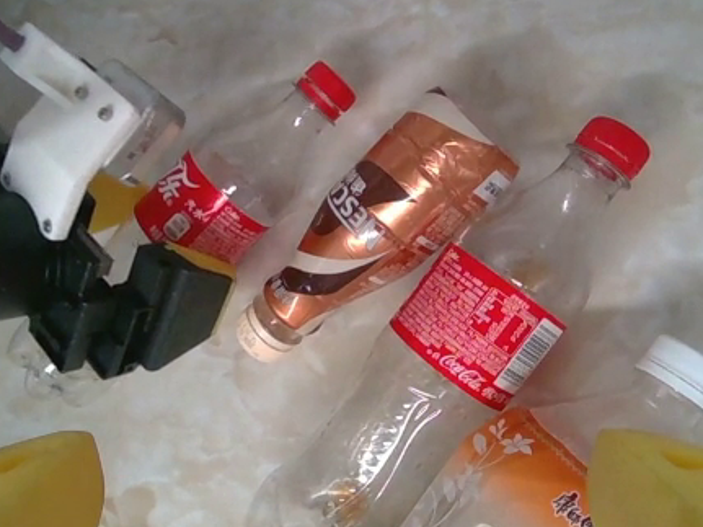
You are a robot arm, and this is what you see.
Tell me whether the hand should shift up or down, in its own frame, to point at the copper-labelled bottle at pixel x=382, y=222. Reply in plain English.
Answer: It's down.
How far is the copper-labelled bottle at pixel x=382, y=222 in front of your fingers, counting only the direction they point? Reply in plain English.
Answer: The copper-labelled bottle at pixel x=382, y=222 is 19.1 cm ahead.
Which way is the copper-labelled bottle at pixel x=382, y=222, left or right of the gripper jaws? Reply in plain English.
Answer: Looks like right.
